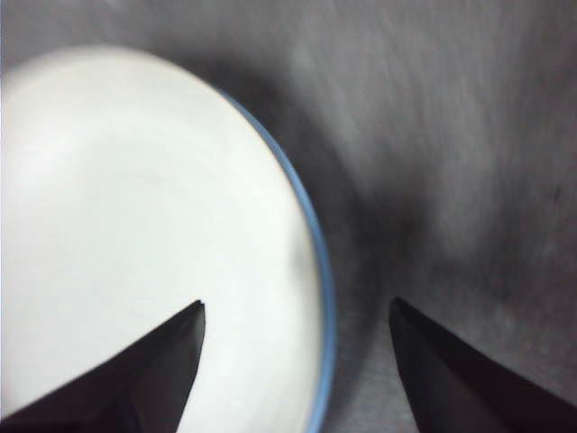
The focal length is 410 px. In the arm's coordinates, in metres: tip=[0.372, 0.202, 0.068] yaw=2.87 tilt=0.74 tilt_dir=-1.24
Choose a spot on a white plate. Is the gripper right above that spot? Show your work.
White plate: at (136, 234)
Where the gripper would land: (317, 312)
Gap right in the picture ≈ -0.096 m
Gap up in the picture ≈ 0.034 m
Picture right, in the arm's axes = (cos(yaw), sin(yaw)) = (cos(2.87), sin(2.87)) = (-0.963, 0.268)
Picture up, in the arm's axes = (-sin(yaw), cos(yaw)) = (-0.268, -0.963)
Move = gap right * picture right + gap up * picture up = -0.096 * (-0.963, 0.268) + 0.034 * (-0.268, -0.963) = (0.083, -0.058) m
Target = tip + move = (0.372, 0.202) + (0.083, -0.058) = (0.455, 0.144) m
Length of the move = sqrt(0.083^2 + (-0.058)^2) = 0.101 m
Lined up (within 0.02 m)? 0.101 >= 0.02, so no
